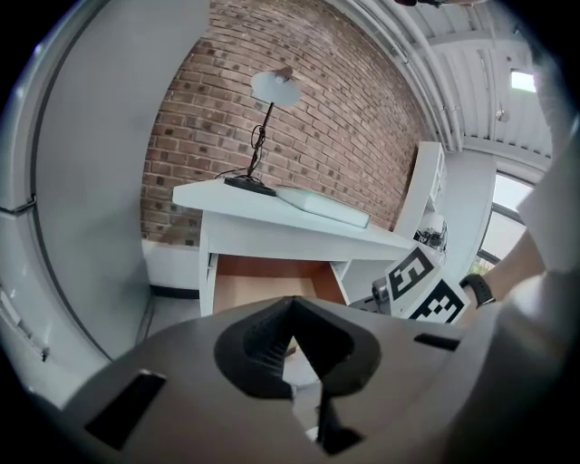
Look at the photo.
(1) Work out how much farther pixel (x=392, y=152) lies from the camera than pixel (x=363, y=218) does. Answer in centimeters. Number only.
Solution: 75.0
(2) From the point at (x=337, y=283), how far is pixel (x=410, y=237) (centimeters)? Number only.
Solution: 147.6
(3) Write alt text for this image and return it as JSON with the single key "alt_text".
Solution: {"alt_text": "Wide-angle gripper camera view of a white desk with an open drawer and a desk lamp against a brick wall."}
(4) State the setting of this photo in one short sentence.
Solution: It is an indoor room with a brick wall and a white ceiling with exposed pipes.
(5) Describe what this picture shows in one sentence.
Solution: A fisheye view from a gripper shows a white desk with an open drawer, with a lamp and a flat pale object on top, in front of a brick wall.
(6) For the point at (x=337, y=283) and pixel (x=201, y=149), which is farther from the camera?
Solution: pixel (x=201, y=149)
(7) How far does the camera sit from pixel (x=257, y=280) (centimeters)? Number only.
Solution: 32.3
